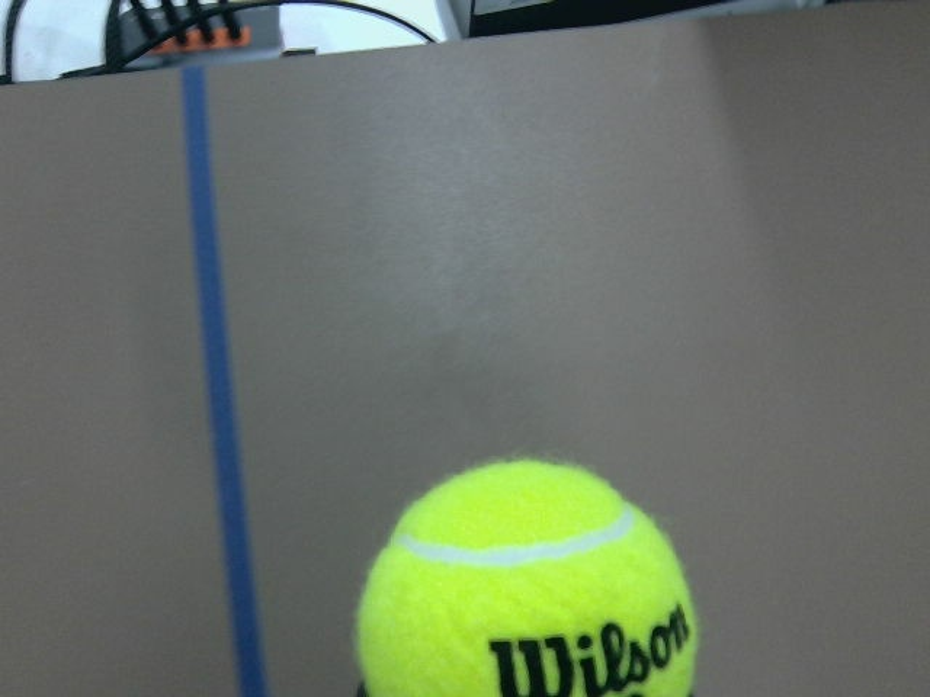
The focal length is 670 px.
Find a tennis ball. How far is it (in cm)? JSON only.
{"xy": [520, 581], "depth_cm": 11.5}
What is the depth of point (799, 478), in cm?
24.0
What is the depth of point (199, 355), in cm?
23.7
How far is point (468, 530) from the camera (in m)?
0.125
